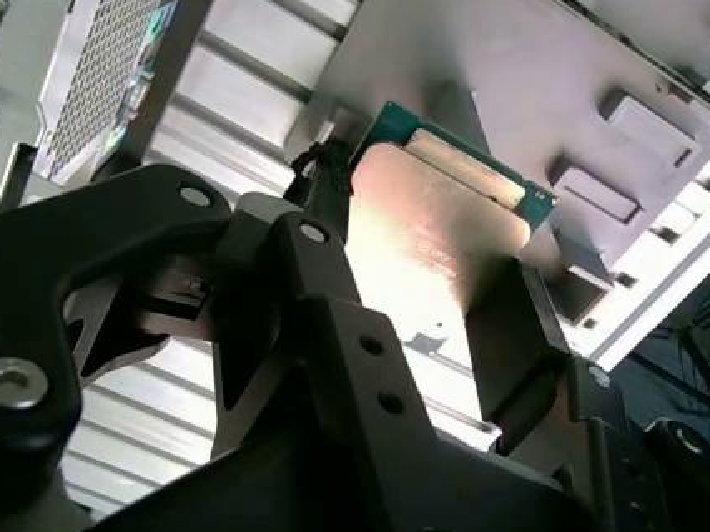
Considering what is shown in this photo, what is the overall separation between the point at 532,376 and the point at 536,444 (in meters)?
0.017

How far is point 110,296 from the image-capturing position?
97 mm

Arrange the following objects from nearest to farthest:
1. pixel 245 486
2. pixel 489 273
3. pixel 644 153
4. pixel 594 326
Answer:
pixel 245 486 → pixel 489 273 → pixel 644 153 → pixel 594 326

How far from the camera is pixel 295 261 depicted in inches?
4.07

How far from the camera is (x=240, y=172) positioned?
0.404 m

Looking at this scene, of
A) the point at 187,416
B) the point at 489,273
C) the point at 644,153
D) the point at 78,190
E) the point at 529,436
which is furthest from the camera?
the point at 187,416

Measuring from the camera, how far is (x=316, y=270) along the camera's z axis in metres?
0.104

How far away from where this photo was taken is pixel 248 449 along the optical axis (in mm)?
77

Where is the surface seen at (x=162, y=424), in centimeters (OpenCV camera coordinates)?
(-15.0, 12.4, 51.5)

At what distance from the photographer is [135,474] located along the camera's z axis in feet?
1.802

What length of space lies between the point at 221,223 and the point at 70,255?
0.028m

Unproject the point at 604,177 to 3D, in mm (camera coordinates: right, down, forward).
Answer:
(148, -53, 387)

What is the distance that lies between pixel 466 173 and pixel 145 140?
0.274 meters

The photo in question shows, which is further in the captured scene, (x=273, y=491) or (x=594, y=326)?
(x=594, y=326)

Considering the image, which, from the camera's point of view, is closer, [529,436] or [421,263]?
[529,436]

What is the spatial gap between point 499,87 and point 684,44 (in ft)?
0.325

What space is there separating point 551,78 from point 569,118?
0.026m

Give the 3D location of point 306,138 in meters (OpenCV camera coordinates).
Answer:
(-0.028, -0.074, 0.386)

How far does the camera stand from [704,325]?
4.386ft

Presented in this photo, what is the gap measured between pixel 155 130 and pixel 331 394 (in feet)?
1.067

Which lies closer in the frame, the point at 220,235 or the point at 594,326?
the point at 220,235

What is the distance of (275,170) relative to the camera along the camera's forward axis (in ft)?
1.319

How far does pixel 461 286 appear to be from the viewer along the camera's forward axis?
0.152 m
